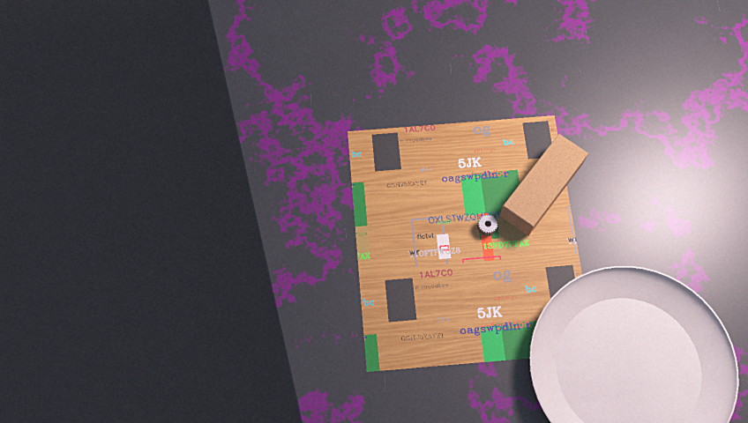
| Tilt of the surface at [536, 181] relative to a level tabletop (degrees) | 0 |
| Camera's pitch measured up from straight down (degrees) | 21 |
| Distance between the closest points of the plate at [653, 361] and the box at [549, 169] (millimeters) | 81 |
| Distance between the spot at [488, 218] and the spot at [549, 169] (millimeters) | 101 |
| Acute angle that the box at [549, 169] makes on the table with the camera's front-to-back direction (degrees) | 39 |
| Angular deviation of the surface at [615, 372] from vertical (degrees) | 90 |
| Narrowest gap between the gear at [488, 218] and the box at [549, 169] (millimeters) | 11 |
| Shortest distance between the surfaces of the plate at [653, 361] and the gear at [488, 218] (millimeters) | 112 |
